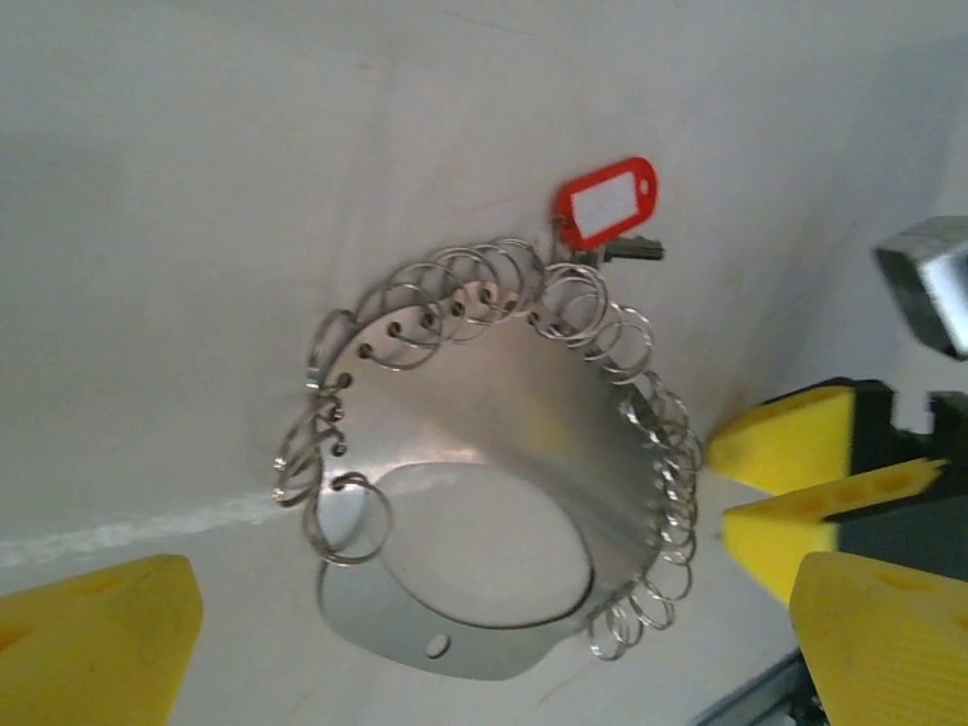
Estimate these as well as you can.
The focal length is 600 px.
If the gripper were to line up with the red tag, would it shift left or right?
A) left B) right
B
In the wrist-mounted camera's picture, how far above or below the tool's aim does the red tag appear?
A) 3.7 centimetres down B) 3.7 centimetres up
B
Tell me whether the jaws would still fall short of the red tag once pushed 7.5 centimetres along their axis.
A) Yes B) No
A
